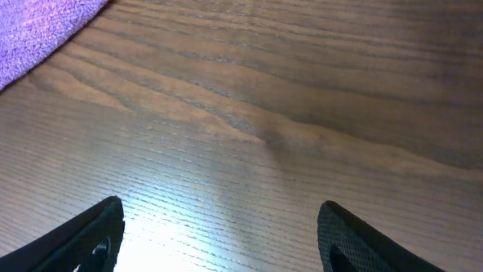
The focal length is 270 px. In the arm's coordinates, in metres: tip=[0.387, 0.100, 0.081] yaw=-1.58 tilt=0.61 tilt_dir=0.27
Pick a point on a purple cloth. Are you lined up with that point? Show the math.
Purple cloth: at (23, 13)
Spot straight below the gripper: (244, 194)
Gap right in the picture: about -0.179 m
Gap up in the picture: about 0.142 m
Picture right, in the arm's axes = (cos(yaw), sin(yaw)) = (cos(-1.58), sin(-1.58)) = (-0.009, -1.000)
Picture up, in the arm's axes = (-sin(yaw), cos(yaw)) = (1.000, -0.009)
Move = gap right * picture right + gap up * picture up = -0.179 * (-0.009, -1.000) + 0.142 * (1.000, -0.009) = (0.144, 0.178) m
Target = tip + move = (0.387, 0.100) + (0.144, 0.178) = (0.531, 0.278) m
Length of the move = sqrt(0.144^2 + 0.178^2) = 0.229 m
Lined up (within 0.02 m)? 0.229 >= 0.02, so no
